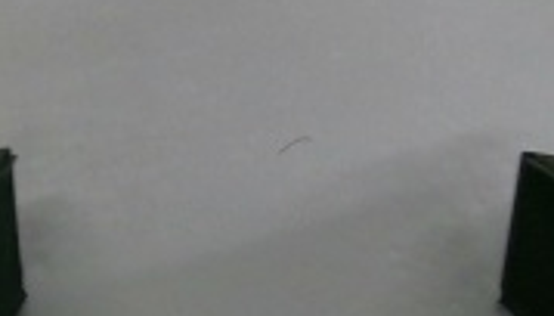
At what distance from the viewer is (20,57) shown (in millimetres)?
114

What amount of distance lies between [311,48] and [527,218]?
48 mm

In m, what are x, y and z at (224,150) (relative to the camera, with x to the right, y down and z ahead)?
(-0.009, -0.001, 0.113)

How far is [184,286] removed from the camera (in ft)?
0.346

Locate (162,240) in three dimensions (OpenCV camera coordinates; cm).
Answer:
(-1.9, 1.3, 10.7)

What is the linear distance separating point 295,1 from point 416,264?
51 millimetres

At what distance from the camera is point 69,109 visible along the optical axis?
0.112 metres

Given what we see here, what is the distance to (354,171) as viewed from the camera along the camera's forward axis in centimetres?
11.4

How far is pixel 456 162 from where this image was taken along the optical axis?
11.7 centimetres

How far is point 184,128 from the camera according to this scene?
11.3 cm

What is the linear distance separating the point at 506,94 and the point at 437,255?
3.2cm

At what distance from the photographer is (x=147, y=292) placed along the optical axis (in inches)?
4.11

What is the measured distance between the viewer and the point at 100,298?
0.339 ft

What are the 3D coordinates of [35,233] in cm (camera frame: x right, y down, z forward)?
(-3.9, 1.2, 10.5)

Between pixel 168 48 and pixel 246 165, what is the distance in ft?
0.083

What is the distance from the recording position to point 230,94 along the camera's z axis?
0.381 ft

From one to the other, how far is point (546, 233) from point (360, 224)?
0.102 feet
